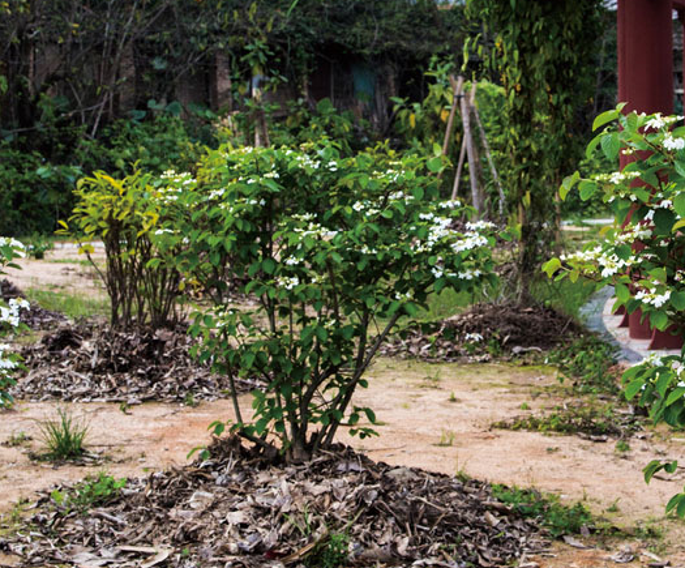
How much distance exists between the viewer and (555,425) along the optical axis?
23.0 ft

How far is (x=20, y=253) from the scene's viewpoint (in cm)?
370

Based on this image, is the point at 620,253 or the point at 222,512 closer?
the point at 620,253

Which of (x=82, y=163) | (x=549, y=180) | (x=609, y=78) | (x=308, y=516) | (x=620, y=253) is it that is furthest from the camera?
(x=609, y=78)

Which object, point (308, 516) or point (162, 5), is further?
point (162, 5)

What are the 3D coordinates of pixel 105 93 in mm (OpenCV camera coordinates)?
(-4043, -3245, 19832)

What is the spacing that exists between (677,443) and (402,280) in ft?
7.53

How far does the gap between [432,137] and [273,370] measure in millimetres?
12654

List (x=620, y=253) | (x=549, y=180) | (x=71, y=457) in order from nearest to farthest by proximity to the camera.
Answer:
(x=620, y=253) < (x=71, y=457) < (x=549, y=180)

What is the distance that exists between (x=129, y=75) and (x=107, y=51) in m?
1.09

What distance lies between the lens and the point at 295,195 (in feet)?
17.3

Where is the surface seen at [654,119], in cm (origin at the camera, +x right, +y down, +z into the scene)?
(70, -37, 271)

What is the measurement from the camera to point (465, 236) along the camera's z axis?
16.4 ft

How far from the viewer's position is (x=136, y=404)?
25.8 feet

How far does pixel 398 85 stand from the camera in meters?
24.9

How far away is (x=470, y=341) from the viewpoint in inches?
380

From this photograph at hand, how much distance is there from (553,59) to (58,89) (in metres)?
12.5

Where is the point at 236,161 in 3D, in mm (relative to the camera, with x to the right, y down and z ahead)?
(-473, -549, 5264)

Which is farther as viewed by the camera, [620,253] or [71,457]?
[71,457]

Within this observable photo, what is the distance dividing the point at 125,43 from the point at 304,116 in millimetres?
3448

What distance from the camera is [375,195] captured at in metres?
5.28

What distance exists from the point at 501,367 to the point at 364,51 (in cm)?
1540

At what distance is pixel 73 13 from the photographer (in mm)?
19038
